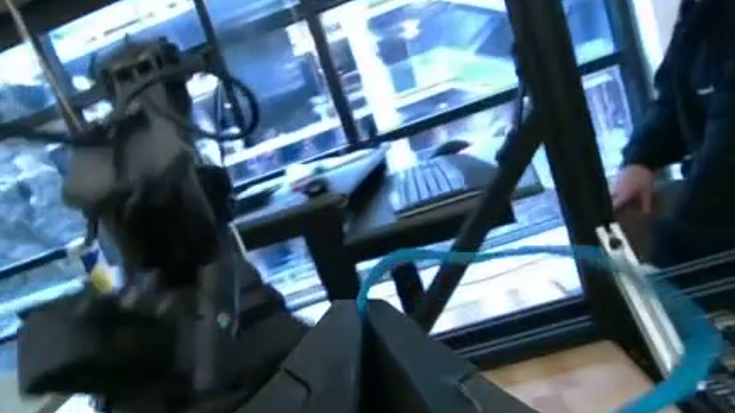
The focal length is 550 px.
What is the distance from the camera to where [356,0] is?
306.4 cm

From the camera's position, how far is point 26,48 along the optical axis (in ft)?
9.922

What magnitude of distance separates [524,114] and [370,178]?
0.722 meters

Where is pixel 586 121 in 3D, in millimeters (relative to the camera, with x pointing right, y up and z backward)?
(193, 75, -515)

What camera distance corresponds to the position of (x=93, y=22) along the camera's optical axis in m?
3.018

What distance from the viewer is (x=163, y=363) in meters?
0.242

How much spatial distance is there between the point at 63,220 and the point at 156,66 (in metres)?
3.382

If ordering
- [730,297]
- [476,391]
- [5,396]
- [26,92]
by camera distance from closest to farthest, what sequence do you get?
1. [476,391]
2. [5,396]
3. [730,297]
4. [26,92]

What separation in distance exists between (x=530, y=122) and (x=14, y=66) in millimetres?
3470

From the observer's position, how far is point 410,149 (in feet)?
10.438

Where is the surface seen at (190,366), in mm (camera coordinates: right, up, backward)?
(-83, -75, -248)

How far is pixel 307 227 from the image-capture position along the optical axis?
1.029 m

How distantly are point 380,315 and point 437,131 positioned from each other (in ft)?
10.294

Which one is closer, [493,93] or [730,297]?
[730,297]

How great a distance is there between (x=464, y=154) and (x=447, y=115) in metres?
1.916

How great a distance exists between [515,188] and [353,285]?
576mm

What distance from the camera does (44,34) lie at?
3009mm

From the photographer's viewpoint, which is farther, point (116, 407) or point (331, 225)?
point (331, 225)

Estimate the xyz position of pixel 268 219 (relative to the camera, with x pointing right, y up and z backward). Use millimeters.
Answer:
(-190, -25, -1031)

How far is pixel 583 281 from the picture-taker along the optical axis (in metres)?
0.557

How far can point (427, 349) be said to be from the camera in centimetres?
8.2

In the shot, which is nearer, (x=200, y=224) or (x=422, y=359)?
(x=422, y=359)

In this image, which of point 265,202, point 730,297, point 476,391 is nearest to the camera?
point 476,391
